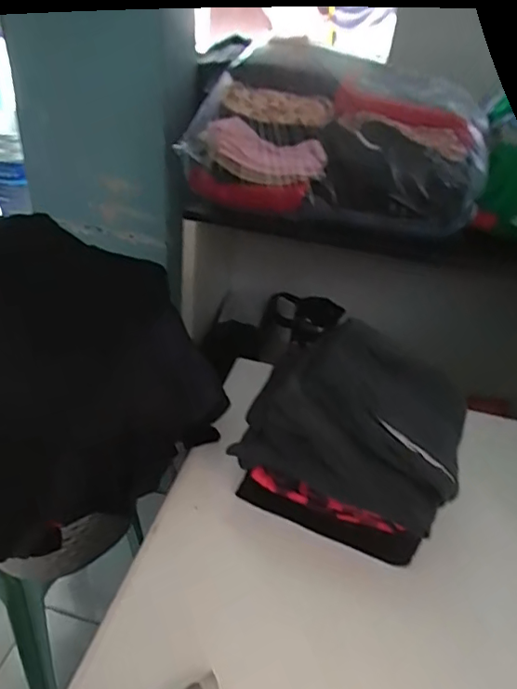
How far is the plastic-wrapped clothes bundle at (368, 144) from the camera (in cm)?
76.1
